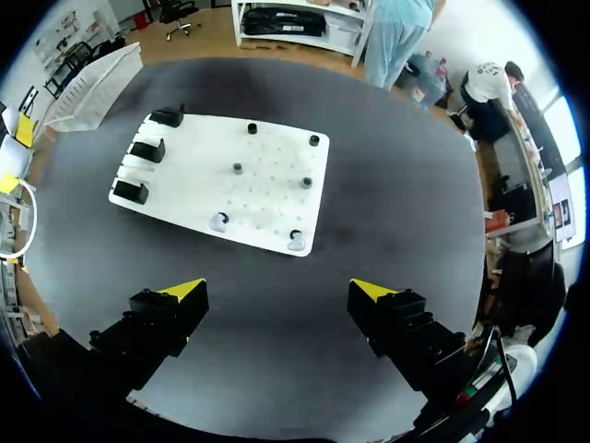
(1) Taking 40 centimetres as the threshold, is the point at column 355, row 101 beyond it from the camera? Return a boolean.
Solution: false
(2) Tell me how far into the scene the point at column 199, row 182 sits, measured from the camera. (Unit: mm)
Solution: 217 millimetres
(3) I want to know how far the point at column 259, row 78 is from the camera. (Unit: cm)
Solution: 27.4 centimetres
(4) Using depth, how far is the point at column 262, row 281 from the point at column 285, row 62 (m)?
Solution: 0.377 metres
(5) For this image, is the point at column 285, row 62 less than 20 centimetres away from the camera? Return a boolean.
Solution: false
